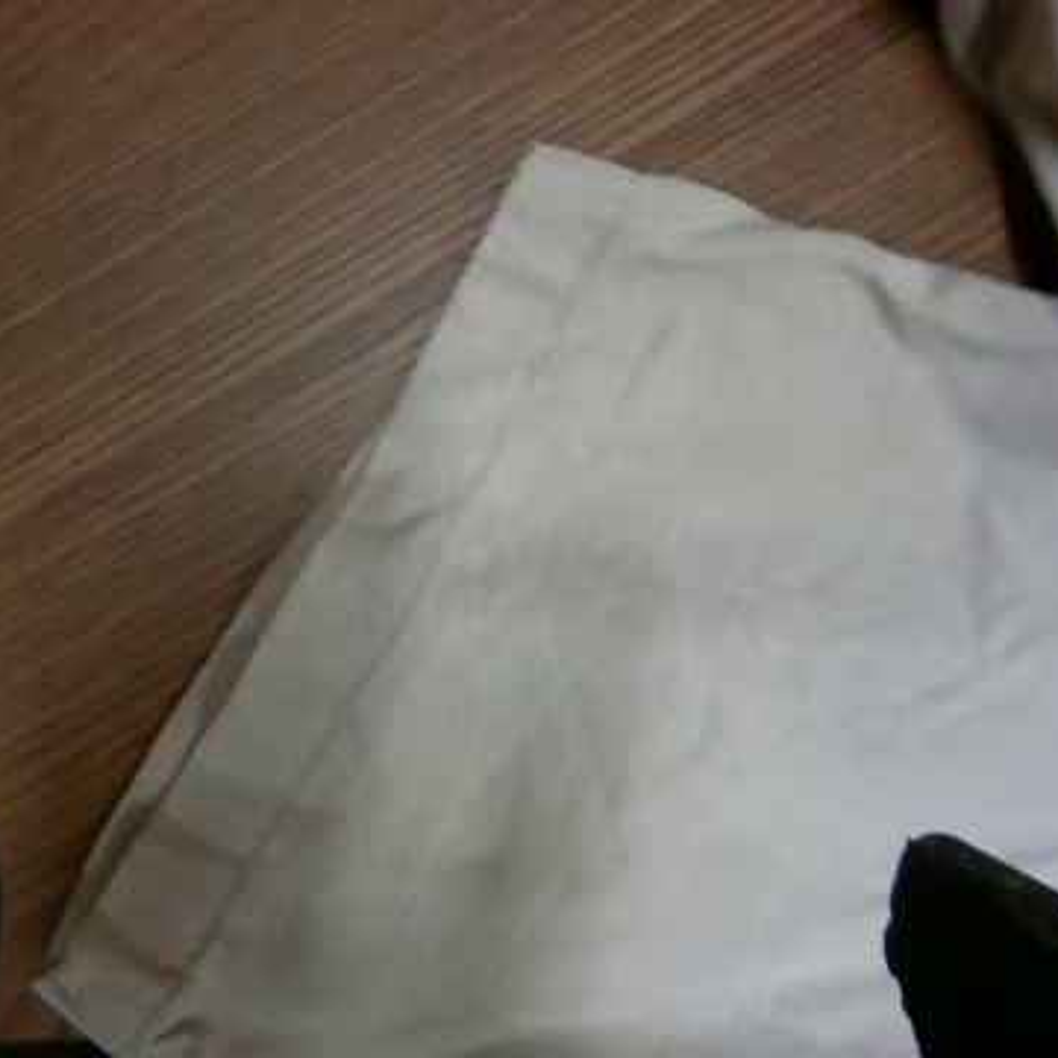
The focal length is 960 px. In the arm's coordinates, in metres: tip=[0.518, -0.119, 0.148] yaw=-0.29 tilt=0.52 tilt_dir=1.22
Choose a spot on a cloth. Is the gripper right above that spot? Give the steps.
Cloth: pixel (830, 553)
Going straight down, the gripper lands at: (419, 698)
Offset right in the image ≈ 0.108 m
Offset up in the image ≈ 0.039 m
Image right, in the arm's axes = (cos(yaw), sin(yaw)) = (cos(-0.29), sin(-0.29)) = (0.958, -0.286)
Image up, in the arm's axes = (-sin(yaw), cos(yaw)) = (0.286, 0.958)
Move = offset right × image right + offset up × image up = 0.108 × (0.958, -0.286) + 0.039 × (0.286, 0.958) = (0.115, 0.006) m
New position = tip + move = (0.518, -0.119) + (0.115, 0.006) = (0.633, -0.113) m
Distance to move = √(0.115² + 0.006²) = 0.115 m
Lined up (within 0.02 m)? 0.115 ≥ 0.02, so no
